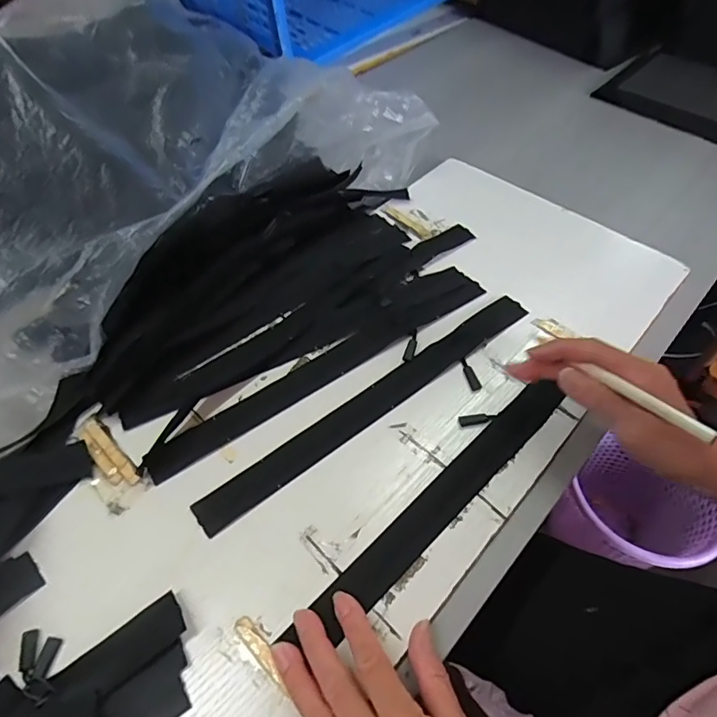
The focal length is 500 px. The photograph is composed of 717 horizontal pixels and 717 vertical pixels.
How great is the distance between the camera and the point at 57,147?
48.9cm

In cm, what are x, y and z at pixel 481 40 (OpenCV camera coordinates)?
(21.6, -56.1, 87.9)

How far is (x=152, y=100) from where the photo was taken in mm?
524

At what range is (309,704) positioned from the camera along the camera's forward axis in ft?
0.970

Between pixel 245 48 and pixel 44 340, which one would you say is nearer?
pixel 44 340

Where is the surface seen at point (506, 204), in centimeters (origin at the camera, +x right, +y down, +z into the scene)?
(18.1, -18.8, 61.0)

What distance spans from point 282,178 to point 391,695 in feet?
1.504

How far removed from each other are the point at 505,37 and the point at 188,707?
40.42 inches

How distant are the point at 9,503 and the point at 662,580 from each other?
1.818 feet

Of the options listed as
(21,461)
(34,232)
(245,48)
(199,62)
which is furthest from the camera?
(245,48)

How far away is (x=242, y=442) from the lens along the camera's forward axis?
0.409 metres

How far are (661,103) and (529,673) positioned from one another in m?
0.740

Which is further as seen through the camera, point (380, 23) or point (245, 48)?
point (380, 23)

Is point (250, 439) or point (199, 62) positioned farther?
point (199, 62)

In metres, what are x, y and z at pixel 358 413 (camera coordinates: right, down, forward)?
(0.000, 0.047, 0.426)

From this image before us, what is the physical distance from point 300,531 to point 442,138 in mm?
980

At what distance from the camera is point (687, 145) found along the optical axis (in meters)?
0.709

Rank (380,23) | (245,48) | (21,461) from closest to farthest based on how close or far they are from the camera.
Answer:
(21,461) → (245,48) → (380,23)

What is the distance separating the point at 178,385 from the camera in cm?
44.1

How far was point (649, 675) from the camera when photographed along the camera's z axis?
42.1cm

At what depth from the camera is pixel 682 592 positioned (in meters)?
0.439

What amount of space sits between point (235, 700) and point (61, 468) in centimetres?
21.6

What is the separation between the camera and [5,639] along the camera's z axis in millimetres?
322
